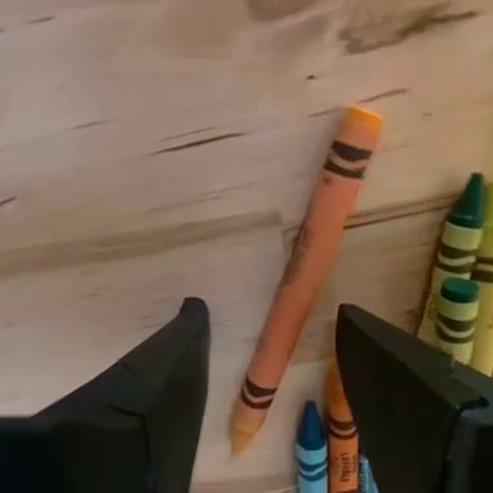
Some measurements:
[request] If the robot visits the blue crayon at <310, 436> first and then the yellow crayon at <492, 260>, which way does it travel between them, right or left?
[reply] right
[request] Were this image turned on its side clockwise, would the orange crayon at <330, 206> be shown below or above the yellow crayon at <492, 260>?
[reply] above
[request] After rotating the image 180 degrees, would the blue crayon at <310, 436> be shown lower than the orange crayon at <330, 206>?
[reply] no
